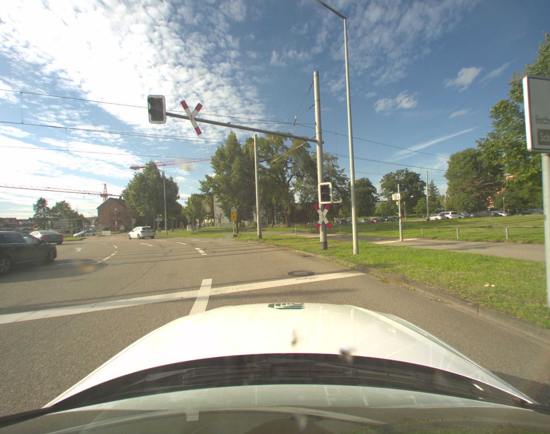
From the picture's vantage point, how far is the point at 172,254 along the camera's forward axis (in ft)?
38.5

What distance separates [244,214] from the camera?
38.6m

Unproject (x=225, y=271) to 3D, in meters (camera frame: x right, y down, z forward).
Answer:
(-1.55, 1.70, 6.97)

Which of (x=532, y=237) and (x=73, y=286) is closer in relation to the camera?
(x=73, y=286)

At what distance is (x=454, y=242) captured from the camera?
11.0 meters

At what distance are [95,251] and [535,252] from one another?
21459 millimetres

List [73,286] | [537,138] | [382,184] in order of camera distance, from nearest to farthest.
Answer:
[537,138], [73,286], [382,184]

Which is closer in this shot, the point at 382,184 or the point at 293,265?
the point at 293,265

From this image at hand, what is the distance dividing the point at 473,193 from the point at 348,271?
93.1 meters

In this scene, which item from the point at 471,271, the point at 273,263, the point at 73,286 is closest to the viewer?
the point at 471,271

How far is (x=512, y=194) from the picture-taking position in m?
60.6

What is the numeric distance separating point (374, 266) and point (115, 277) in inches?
302

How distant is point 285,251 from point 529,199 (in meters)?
97.2

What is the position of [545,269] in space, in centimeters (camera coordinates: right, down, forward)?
(651, 124, 505)

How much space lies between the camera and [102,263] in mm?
9400

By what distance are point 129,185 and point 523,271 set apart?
4117 cm

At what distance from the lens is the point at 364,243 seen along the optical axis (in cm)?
1227

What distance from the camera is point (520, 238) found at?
961 cm

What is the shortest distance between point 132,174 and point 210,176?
2118 cm

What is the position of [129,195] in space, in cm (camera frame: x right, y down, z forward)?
(-2162, -318, 3374)

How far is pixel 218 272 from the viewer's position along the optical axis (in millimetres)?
6900

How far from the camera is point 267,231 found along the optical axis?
30.9m
